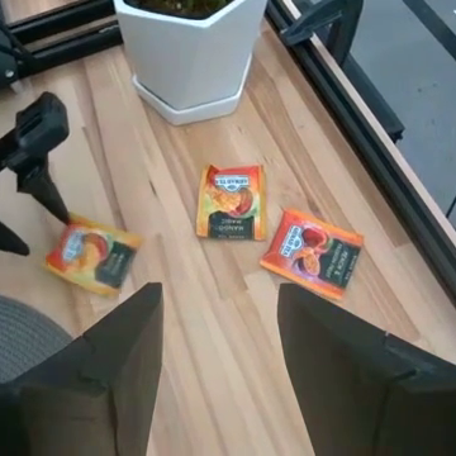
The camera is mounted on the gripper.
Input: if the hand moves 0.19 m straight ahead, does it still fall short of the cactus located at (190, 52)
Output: Yep
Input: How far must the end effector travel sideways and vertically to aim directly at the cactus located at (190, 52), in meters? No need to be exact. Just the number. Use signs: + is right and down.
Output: -0.01, -0.07
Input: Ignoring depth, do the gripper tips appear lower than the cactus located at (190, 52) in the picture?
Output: Yep
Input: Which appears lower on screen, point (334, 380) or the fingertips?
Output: Point (334, 380)
